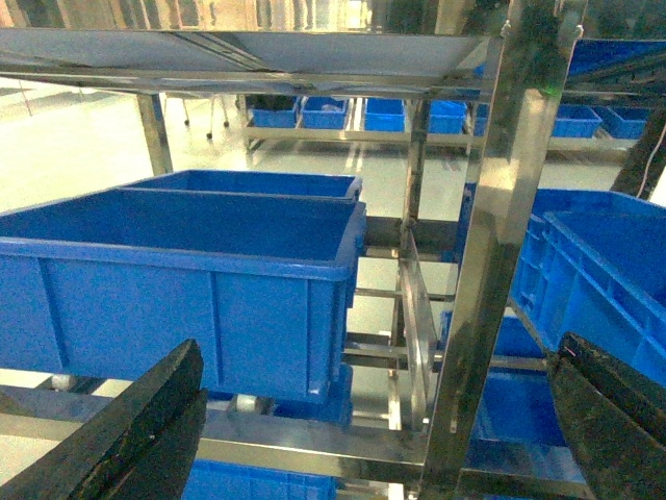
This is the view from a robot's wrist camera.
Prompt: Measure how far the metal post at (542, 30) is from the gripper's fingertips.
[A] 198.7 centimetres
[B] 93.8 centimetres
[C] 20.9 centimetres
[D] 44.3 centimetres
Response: C

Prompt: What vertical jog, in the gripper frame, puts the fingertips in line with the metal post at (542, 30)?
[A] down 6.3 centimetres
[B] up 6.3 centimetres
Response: B

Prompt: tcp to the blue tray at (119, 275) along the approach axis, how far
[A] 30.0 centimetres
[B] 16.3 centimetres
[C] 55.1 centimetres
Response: A

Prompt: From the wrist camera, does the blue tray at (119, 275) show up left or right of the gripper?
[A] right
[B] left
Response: B

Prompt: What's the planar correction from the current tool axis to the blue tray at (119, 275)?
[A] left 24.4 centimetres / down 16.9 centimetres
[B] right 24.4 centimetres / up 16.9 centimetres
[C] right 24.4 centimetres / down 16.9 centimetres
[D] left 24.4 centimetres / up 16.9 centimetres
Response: A

